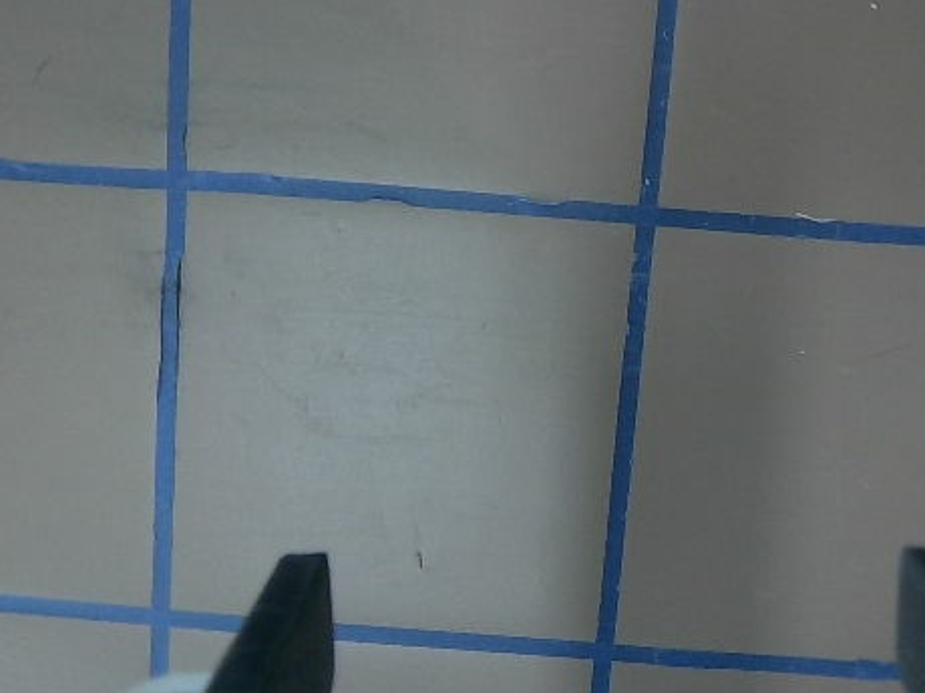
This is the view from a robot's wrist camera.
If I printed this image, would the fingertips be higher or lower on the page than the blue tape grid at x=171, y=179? lower
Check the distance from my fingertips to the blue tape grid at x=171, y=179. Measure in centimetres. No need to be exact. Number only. 38
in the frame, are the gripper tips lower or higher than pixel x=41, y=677 higher
